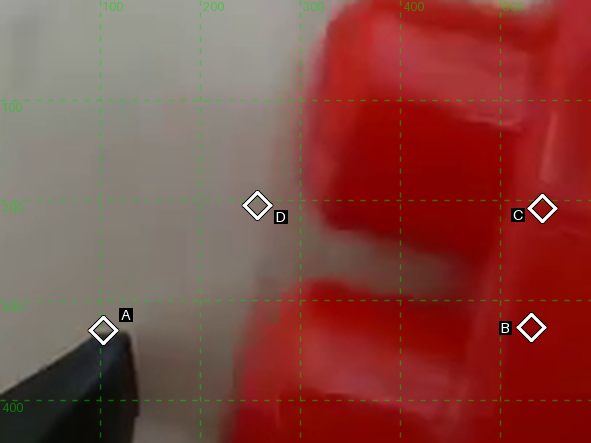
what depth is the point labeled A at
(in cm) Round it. 11 cm from the camera.
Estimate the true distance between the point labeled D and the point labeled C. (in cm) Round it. Somewhere around 4 cm.
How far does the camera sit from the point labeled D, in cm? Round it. 11 cm from the camera.
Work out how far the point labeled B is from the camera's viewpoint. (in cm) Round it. Depth: 8 cm.
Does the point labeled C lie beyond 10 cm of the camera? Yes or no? no
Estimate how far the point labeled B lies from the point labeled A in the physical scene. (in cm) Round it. About 5 cm, straight-line.
